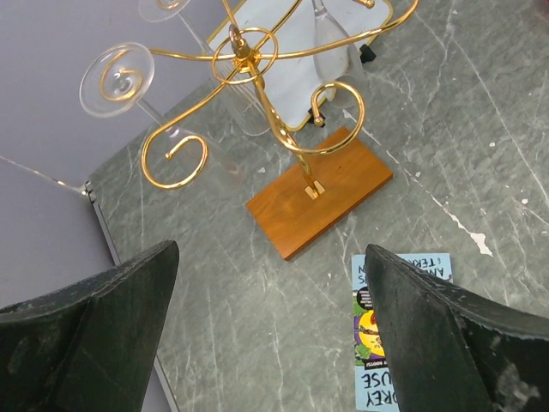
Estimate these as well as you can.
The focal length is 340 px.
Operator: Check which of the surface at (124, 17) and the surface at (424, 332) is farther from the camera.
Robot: The surface at (124, 17).
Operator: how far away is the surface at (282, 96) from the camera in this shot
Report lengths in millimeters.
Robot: 569 millimetres.
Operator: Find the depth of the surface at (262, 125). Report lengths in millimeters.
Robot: 624 millimetres.
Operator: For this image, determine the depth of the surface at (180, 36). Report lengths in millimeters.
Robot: 623 millimetres.
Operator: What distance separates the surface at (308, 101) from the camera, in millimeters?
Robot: 576 millimetres.
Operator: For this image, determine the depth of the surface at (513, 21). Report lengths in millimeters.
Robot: 542 millimetres.
